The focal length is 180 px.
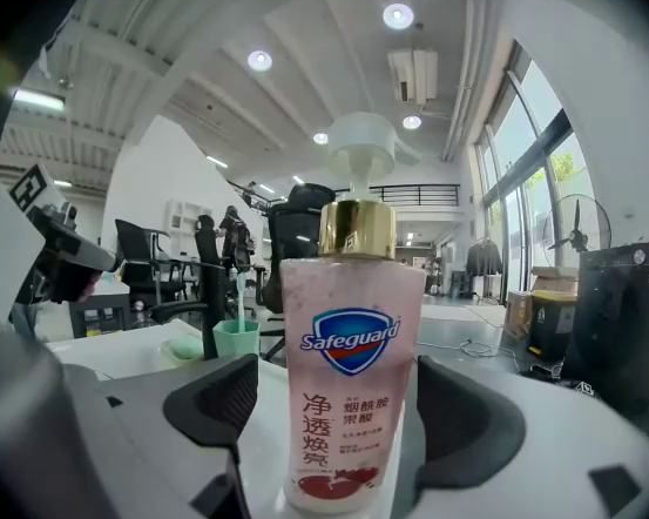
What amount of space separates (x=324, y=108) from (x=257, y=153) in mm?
3545

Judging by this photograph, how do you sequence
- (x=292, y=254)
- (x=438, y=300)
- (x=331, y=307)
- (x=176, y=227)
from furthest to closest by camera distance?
(x=438, y=300) → (x=176, y=227) → (x=292, y=254) → (x=331, y=307)

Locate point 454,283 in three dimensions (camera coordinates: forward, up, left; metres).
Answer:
(4.655, -0.691, -3.980)

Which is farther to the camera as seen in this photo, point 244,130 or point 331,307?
point 244,130

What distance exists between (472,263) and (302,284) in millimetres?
4976

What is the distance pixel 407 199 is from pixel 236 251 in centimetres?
564.6

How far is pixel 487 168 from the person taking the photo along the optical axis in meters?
3.565

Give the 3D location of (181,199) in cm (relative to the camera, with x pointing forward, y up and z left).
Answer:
(320.0, 133.0, 306.5)

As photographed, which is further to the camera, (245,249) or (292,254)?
(245,249)

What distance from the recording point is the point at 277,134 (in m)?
6.267

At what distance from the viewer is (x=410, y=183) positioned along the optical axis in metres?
5.691

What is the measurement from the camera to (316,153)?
22.256 feet

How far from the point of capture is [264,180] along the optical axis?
7.395 metres

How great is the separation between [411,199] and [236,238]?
5634 millimetres

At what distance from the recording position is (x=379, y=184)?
6099 millimetres

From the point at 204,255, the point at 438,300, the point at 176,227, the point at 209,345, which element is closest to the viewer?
the point at 209,345

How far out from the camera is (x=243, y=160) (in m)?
7.166

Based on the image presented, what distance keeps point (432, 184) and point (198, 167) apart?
694.7 centimetres

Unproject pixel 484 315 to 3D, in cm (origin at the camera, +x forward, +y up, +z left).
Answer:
(231.7, -92.1, -273.5)

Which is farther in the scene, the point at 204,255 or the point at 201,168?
the point at 201,168

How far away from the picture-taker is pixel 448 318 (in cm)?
228.9

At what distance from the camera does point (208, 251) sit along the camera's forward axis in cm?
174.5

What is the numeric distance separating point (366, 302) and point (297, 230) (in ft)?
3.440
